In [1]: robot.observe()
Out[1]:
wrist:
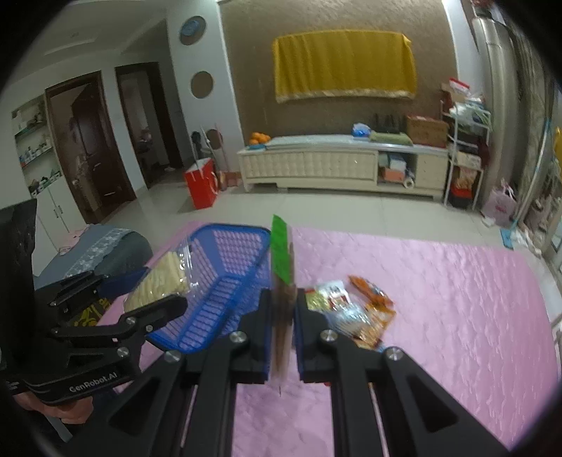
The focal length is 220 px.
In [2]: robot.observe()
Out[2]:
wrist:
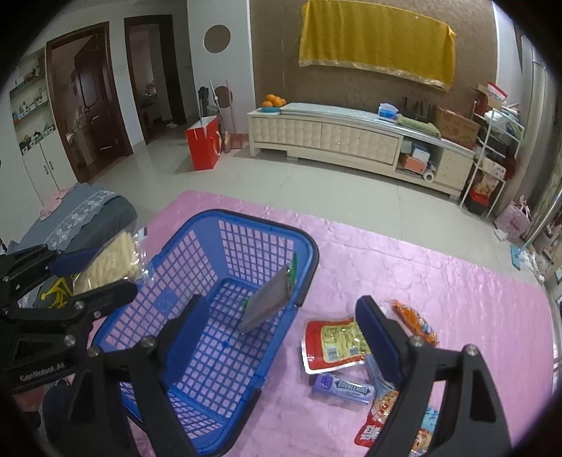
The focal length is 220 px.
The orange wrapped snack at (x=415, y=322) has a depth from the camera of 10.2 inches.
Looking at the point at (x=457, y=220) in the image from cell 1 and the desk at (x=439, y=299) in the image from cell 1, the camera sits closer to the desk at (x=439, y=299) in the image from cell 1.
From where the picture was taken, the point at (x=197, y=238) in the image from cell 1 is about 16.4 inches away.
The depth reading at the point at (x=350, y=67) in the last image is 44.1 inches.
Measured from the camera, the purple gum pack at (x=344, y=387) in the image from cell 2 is 8.3 inches away.
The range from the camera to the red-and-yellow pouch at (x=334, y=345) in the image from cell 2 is 10.3 inches.
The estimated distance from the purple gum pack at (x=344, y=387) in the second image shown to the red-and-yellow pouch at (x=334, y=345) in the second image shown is 2.5 inches.
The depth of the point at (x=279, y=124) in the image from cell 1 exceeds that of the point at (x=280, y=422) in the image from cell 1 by 61.4 inches.
